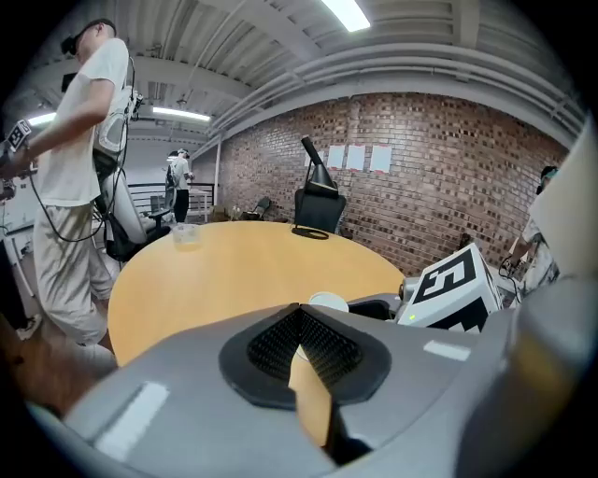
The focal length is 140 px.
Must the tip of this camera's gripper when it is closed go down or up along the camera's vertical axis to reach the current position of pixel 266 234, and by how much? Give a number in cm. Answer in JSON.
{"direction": "up", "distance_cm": 6.5}

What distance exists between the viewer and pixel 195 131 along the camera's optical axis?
10.793 feet

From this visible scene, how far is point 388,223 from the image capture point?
1380mm

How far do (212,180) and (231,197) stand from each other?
1239mm

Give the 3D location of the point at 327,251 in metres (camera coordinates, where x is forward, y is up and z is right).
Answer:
(0.605, -0.063, 0.127)

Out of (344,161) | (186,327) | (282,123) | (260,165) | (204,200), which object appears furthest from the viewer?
(204,200)

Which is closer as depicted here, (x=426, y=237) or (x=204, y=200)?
(x=426, y=237)

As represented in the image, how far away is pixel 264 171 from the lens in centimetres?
254.2

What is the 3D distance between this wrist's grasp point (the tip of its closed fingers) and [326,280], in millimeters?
301

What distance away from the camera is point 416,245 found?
1.223m

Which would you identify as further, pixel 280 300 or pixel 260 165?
pixel 260 165

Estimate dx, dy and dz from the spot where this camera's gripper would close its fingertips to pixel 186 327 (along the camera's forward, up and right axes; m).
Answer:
(0.068, -0.101, -0.199)

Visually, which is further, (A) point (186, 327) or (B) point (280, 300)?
(B) point (280, 300)

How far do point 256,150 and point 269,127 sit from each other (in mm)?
554

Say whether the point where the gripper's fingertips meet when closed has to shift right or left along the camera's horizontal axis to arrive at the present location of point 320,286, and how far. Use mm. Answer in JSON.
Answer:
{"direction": "right", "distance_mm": 53}

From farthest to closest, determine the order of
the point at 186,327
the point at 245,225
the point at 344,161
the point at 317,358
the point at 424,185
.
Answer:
the point at 344,161 > the point at 424,185 > the point at 245,225 > the point at 186,327 > the point at 317,358

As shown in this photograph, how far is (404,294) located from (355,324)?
9.9 centimetres

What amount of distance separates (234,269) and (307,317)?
343 mm

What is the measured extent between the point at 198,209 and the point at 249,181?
172.4 cm

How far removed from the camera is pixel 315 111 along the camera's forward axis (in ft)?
5.501

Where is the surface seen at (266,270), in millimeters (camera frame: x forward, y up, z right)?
(399, -97, -92)

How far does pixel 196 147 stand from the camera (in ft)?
13.291

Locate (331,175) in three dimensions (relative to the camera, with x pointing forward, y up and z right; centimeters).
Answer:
(172.1, 79.6, 42.6)

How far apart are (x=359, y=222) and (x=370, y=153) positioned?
816 mm

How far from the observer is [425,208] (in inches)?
43.89

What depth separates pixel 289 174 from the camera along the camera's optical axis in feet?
7.164

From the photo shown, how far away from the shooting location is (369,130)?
51.28 inches
